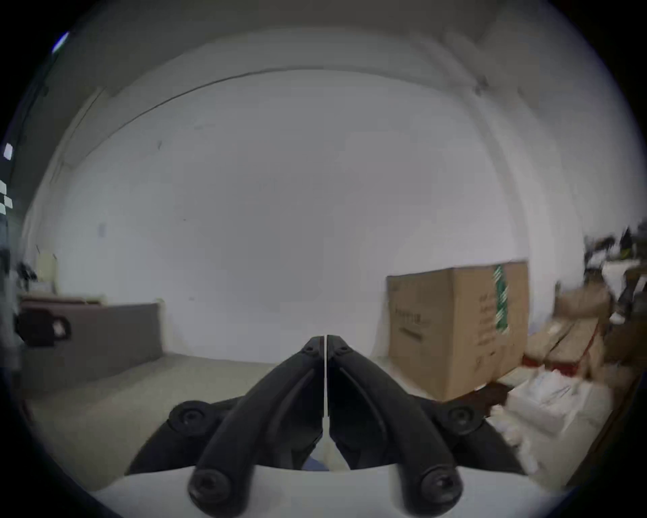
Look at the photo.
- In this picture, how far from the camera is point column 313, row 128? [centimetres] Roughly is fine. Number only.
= 128
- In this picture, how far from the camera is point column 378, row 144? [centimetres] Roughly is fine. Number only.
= 126
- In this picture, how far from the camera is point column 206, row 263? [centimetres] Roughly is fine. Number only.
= 110
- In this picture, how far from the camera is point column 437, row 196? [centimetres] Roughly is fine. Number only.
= 120
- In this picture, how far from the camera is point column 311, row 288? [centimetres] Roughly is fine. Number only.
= 110
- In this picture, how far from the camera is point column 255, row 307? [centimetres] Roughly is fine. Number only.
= 107
